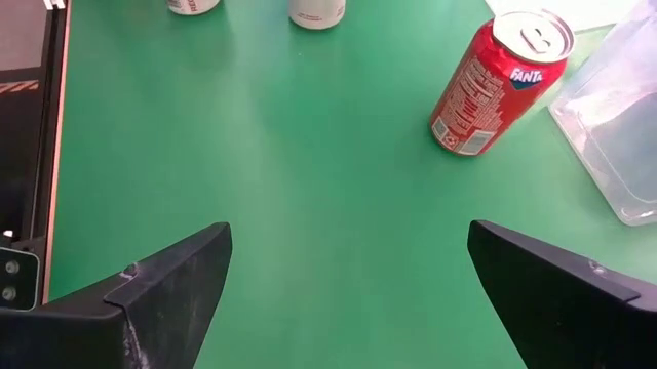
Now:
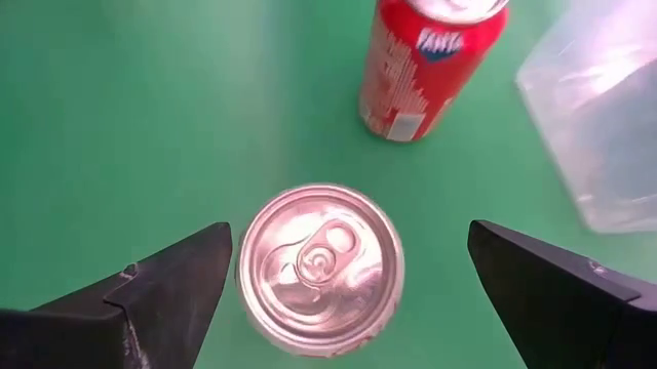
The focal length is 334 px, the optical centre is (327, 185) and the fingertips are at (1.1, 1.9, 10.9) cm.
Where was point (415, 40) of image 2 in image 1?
[508, 74]
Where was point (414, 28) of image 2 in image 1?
[508, 66]
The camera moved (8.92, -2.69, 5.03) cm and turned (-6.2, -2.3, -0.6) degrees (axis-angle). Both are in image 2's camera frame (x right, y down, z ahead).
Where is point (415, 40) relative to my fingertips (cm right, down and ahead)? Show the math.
Same point in image 1: (508, 74)
Lens distortion: small
With the camera's turn undone = (508, 74) rotated by (6.2, 2.3, 0.6) degrees = (536, 31)
Disparity in x = 536 - 415 = 121 px
Pixels from centre = 536 - 327 = 209 px
Depth = (focal length * move right - pixels from centre * move ahead) / disparity = (334 * 8.92 - 209 * 5.03) / 121 = (2979.28 - 1051.27) / 121 = 1928.01 / 121 = 15.9 cm
Right of the camera = (x - centre x) * depth / focal length = (415 - 327) * 15.9 / 334 = 4.2 cm
Down from the camera = (y - centre y) * depth / focal length = (40 - 185) * 15.9 / 334 = -6.9 cm
From the fingertips = (right, down, depth) - fingertips = (4.2, -6.9, 15.9) - (1.1, 1.9, 10.9) = (3.1, -8.8, 5.0) cm
Between the fingers? no
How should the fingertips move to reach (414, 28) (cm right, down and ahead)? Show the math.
Same point in image 1: (508, 66)
Lens distortion: small
With the camera's turn undone = (508, 66) rotated by (6.2, 2.3, 0.6) degrees = (536, 22)
Disparity in x = 536 - 414 = 122 px
Pixels from centre = 536 - 327 = 209 px
Depth = (focal length * move right - pixels from centre * move ahead) / disparity = (334 * 8.92 - 209 * 5.03) / 122 = (2979.28 - 1051.27) / 122 = 1928.01 / 122 = 15.8 cm
Right of the camera = (x - centre x) * depth / focal length = (414 - 327) * 15.8 / 334 = 4.1 cm
Down from the camera = (y - centre y) * depth / focal length = (28 - 185) * 15.8 / 334 = -7.4 cm
From the fingertips = (right, down, depth) - fingertips = (4.1, -7.4, 15.8) - (1.1, 1.9, 10.9) = (3.0, -9.3, 4.9) cm
Between the fingers? no
